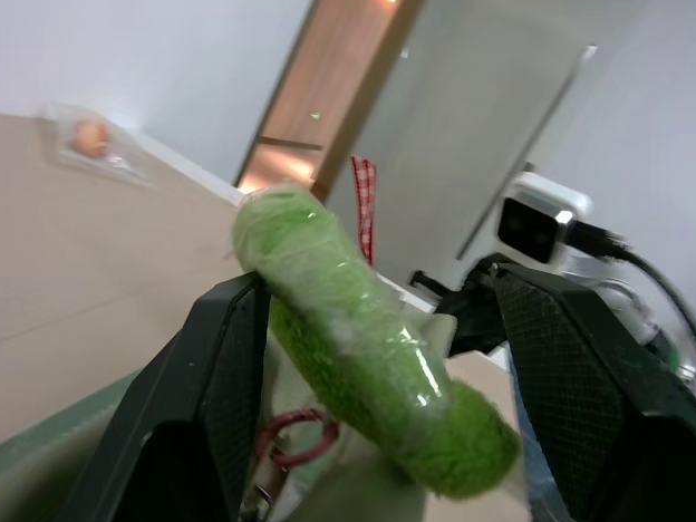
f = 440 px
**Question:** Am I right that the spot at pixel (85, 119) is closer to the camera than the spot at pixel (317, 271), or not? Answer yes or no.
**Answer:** No.

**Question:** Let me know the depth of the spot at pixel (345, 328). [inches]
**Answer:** About 3.4 inches.

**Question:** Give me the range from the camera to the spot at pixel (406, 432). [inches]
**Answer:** About 3.0 inches.

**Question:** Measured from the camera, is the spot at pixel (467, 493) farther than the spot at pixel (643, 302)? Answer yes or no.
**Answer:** No.

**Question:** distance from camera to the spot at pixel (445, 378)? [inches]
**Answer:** About 3.3 inches.

